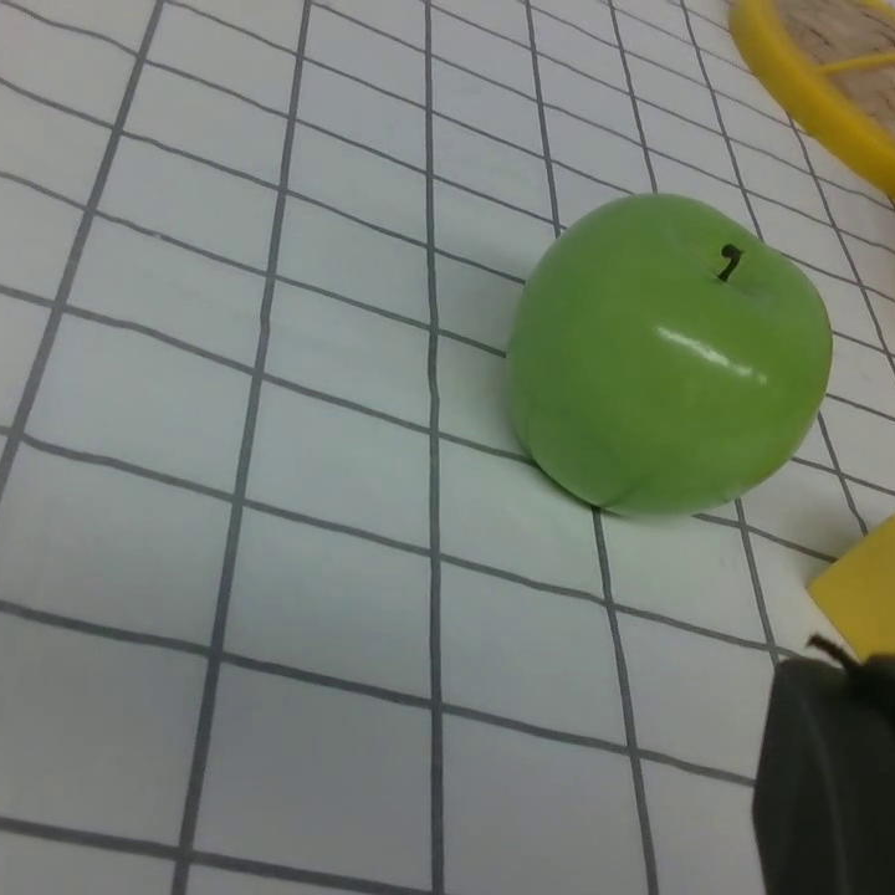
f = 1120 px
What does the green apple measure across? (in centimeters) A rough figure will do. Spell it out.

eight centimetres

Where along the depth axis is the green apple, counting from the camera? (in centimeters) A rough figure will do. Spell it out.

twenty-five centimetres

